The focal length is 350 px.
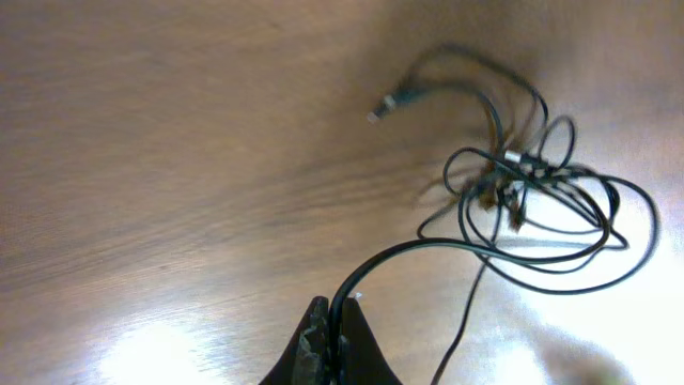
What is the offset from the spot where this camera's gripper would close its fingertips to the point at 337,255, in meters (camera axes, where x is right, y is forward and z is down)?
(-0.005, 0.255, 0.029)

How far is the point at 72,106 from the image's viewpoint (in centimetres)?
32.3

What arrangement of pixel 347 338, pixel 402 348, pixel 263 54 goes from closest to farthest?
1. pixel 347 338
2. pixel 263 54
3. pixel 402 348

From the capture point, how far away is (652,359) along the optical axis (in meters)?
0.375

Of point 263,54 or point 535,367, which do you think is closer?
point 263,54

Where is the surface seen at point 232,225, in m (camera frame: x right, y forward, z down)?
(-0.109, 0.344, 0.032)

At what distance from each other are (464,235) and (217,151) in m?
0.256

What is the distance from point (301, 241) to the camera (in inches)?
13.69

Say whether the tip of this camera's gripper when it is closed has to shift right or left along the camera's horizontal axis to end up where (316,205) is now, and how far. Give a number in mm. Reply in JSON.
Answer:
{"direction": "left", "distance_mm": 24}

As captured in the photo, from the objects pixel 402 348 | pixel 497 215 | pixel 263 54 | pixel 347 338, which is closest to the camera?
pixel 347 338

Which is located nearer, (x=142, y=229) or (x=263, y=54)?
(x=263, y=54)

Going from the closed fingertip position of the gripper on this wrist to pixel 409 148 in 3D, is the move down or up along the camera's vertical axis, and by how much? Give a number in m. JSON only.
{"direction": "up", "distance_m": 0.077}

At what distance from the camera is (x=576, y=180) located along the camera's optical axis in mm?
338

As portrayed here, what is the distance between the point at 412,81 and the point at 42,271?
41.6cm

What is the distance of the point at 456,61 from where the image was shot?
12.49 inches

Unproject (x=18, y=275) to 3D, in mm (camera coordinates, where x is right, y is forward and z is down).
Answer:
(-332, 353, 84)

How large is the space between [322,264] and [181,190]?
15.7cm

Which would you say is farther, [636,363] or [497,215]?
[636,363]

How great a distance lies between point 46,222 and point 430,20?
41.9 cm

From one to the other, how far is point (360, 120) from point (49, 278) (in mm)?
356

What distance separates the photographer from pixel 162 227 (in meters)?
0.344

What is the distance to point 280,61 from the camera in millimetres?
317

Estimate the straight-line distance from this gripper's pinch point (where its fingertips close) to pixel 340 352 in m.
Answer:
0.029

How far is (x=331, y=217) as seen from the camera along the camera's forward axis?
1.127ft

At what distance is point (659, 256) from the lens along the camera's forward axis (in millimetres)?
353

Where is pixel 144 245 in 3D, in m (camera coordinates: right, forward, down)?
(-0.200, 0.348, 0.053)

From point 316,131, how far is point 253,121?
0.060 meters
